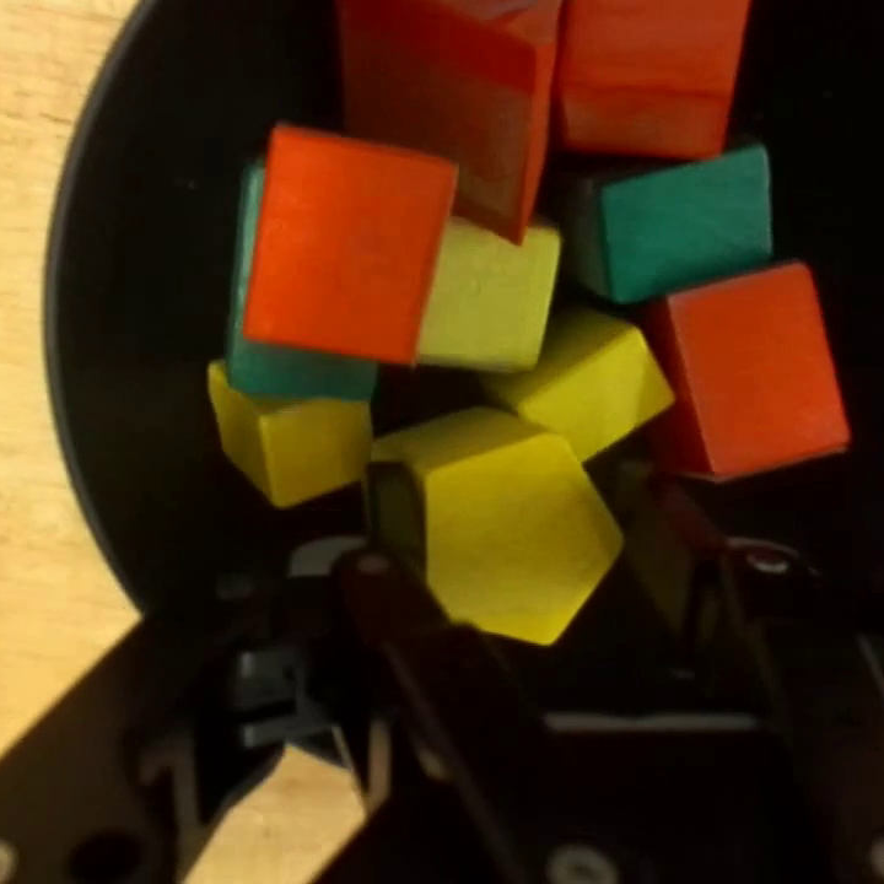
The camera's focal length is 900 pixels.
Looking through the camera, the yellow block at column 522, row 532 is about 16 centimeters away.
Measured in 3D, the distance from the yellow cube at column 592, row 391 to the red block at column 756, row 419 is 3 centimeters.
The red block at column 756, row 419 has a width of 3 centimeters.
